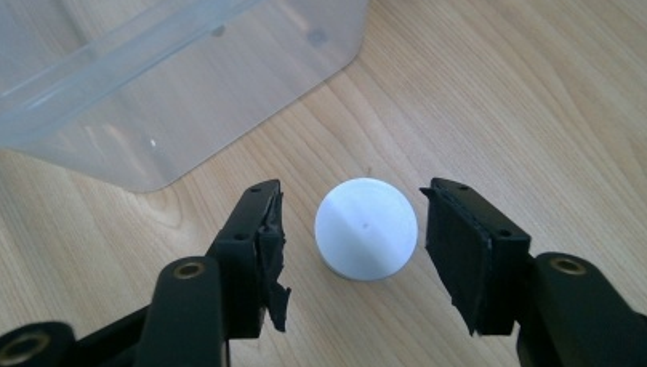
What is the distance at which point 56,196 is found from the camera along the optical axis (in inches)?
7.62

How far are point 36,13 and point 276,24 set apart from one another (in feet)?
0.636

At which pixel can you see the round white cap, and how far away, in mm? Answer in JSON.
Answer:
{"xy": [365, 228], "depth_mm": 133}

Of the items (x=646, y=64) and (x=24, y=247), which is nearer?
(x=24, y=247)

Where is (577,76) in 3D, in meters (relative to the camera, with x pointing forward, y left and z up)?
(0.210, -0.156, 0.066)

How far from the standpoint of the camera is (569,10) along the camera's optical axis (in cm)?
22.3

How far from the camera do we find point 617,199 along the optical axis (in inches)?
7.51

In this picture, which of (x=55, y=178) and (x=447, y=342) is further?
(x=55, y=178)

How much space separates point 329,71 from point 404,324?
0.471 feet

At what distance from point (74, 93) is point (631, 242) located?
260 millimetres

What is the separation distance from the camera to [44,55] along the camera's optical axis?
0.217 meters

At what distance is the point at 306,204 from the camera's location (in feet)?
0.623

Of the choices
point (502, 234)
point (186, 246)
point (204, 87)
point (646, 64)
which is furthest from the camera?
point (646, 64)

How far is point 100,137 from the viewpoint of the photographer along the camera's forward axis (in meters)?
0.130

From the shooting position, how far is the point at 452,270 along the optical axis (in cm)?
8.5

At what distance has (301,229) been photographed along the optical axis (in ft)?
0.611

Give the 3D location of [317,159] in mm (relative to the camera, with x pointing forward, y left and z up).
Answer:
(197, 3, 14)

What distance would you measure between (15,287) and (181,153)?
0.370ft
